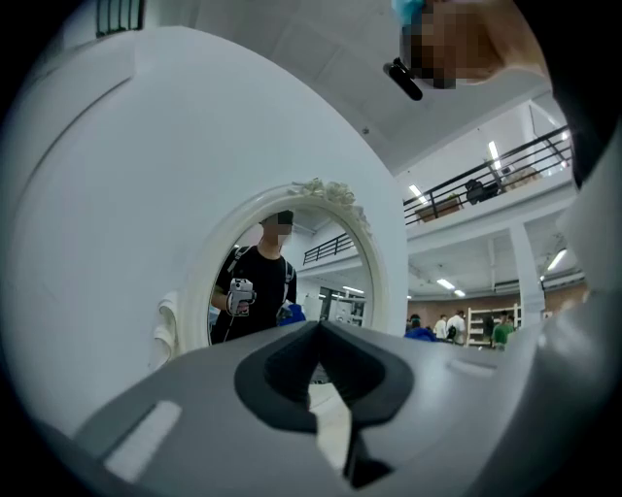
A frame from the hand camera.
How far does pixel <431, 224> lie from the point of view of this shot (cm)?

221.5 centimetres

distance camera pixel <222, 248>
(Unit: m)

0.253 metres

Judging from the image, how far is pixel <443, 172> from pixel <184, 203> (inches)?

216.1 inches

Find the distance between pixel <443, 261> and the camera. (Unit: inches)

118.6 inches

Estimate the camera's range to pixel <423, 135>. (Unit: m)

2.672 metres

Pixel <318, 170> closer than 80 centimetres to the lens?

Yes

